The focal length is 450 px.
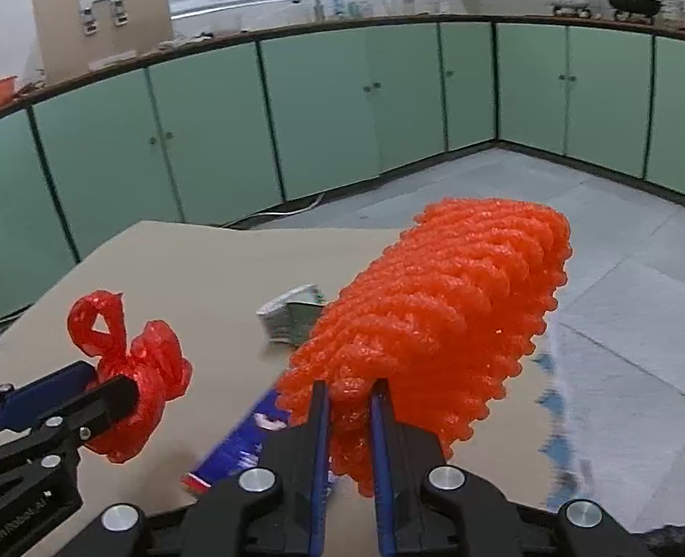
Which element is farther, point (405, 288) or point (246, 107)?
point (246, 107)

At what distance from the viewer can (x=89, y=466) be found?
25.9cm

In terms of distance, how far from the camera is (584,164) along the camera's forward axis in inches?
78.39

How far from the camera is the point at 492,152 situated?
7.780ft

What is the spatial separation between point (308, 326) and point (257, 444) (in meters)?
0.104

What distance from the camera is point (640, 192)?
173.7cm

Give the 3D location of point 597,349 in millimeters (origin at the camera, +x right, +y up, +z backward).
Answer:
(634, -177, -976)

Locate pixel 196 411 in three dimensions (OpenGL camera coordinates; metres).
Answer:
(-0.105, -0.096, -0.302)

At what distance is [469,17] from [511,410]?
2.340 m

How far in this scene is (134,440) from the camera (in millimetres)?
183

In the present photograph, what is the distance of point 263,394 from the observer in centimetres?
31.0

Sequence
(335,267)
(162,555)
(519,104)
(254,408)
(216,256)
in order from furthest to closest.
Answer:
(519,104) > (216,256) > (335,267) > (254,408) > (162,555)

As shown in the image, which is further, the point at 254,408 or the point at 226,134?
the point at 226,134

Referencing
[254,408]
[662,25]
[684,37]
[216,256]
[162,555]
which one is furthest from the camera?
[662,25]

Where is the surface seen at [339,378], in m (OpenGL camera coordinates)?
(-0.001, -0.026, -0.114)

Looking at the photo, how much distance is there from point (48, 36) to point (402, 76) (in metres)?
1.536

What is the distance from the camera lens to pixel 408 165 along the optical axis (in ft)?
7.015

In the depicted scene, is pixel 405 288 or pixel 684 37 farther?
pixel 684 37

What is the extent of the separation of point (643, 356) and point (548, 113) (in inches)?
62.37

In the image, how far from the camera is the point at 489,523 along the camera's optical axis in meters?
0.063

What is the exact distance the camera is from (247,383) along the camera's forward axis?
0.322 meters

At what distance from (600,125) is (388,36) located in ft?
3.575

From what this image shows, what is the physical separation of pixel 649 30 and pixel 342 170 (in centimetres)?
155.2
